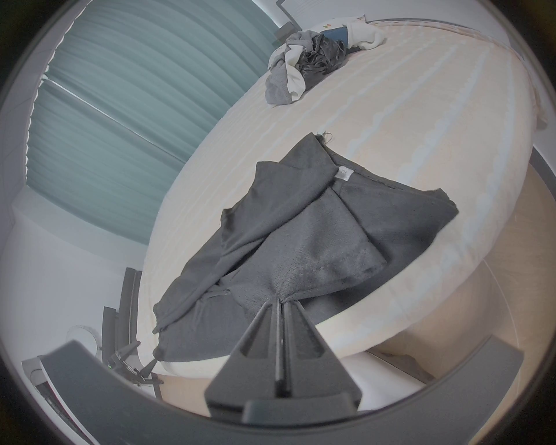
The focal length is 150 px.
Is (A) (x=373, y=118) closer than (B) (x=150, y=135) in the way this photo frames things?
Yes

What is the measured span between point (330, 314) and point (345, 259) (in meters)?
0.049

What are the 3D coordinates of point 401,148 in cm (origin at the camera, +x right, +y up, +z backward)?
(13.2, 7.9, -12.2)

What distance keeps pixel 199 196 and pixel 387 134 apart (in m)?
0.487

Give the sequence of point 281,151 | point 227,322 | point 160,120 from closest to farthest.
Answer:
point 227,322 → point 281,151 → point 160,120

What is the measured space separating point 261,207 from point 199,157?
0.775m

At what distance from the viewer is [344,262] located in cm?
11.3

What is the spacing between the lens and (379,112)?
0.504 ft

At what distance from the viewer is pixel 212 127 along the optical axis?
1358mm

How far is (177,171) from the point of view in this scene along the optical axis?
4.958 feet

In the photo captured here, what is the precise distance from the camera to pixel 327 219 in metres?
0.138

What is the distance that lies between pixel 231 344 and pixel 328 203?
8.25 inches

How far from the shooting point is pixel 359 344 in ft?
0.305

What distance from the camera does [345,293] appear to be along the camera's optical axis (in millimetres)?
111

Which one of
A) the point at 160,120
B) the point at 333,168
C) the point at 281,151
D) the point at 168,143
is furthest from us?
the point at 168,143

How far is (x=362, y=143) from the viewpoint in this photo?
0.157m

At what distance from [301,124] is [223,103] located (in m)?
1.536

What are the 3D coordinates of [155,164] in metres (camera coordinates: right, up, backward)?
(-1.380, 0.656, -1.342)

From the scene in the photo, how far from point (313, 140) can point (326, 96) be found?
16.0 centimetres

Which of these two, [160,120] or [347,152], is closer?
[347,152]

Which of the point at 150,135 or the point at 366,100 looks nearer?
the point at 366,100

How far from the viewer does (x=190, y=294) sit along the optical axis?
24.6 cm

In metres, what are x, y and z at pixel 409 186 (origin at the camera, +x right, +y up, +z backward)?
(0.120, 0.033, -0.108)
